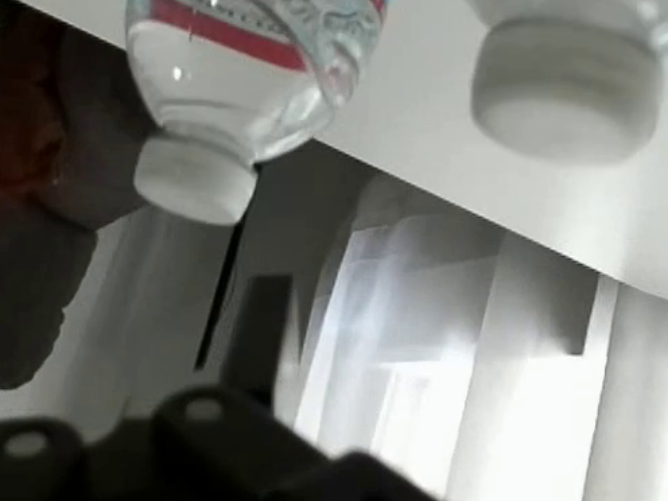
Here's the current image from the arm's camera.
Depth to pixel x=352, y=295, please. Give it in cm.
About 135.3 cm from the camera.
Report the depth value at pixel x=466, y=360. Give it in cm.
Its depth is about 113.7 cm.
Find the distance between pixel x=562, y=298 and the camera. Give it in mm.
1013 mm.
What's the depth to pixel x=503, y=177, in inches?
It's 27.2 in away.
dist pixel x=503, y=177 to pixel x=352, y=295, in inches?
26.7 in
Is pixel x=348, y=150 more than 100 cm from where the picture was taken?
no
